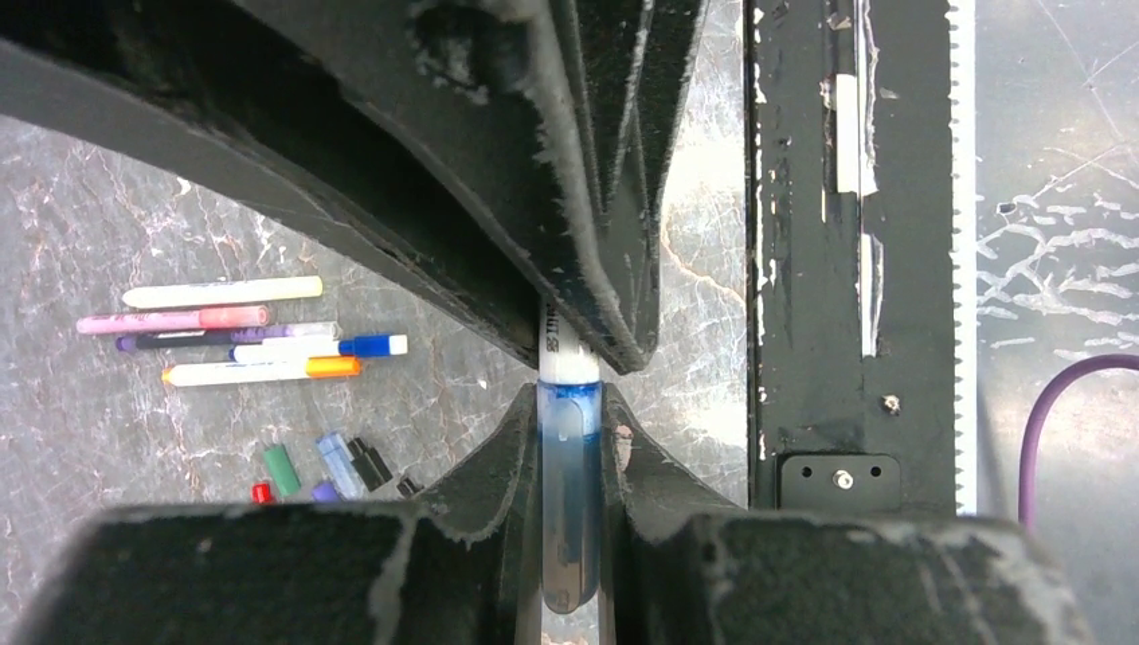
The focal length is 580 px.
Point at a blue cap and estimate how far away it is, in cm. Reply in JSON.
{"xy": [378, 346], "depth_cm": 34.9}
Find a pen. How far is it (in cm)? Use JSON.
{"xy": [203, 294], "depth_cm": 36.0}
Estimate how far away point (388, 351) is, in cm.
34.7
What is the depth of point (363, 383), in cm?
36.0
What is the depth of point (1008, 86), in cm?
33.6
